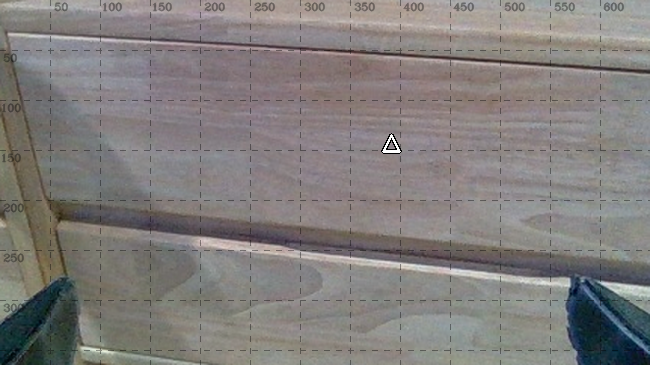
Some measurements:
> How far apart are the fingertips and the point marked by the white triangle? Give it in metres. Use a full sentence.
From the fingertips, the distance to the point marked by the white triangle comes to 0.284 m.
